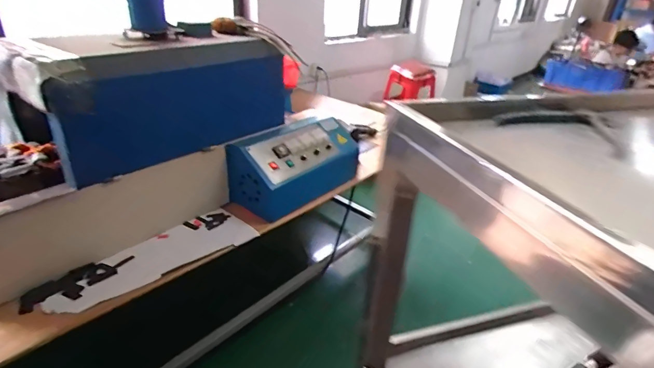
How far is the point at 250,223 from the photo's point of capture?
53.15 inches

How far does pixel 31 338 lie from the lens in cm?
83.0

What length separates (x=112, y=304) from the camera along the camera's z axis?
946 mm

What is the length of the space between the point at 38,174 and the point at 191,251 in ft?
1.40

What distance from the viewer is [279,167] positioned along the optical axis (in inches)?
51.50

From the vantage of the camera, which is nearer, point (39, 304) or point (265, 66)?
point (39, 304)

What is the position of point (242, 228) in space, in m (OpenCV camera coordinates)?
(-0.270, 0.144, 1.246)

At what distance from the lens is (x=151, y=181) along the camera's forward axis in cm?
113.1

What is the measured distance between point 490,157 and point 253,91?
1.09 metres

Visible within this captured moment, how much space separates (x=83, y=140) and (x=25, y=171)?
0.520 feet

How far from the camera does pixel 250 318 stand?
1.62m

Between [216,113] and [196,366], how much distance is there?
3.720ft

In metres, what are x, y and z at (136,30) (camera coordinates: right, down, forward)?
(-0.553, -0.445, 1.127)

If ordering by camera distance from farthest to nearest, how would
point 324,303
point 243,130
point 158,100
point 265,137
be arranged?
1. point 324,303
2. point 243,130
3. point 265,137
4. point 158,100

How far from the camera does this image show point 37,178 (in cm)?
96.9

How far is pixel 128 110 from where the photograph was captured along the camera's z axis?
1012 millimetres

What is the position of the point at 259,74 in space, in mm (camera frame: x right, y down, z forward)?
(-238, -386, 1368)

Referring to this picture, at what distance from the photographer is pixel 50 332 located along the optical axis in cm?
85.6

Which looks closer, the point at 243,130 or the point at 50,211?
the point at 50,211

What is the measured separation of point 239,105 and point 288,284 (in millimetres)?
860

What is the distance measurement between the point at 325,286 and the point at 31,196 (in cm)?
135.8

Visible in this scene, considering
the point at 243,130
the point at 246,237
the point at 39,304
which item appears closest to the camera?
the point at 39,304

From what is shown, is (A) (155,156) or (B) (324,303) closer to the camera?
(A) (155,156)
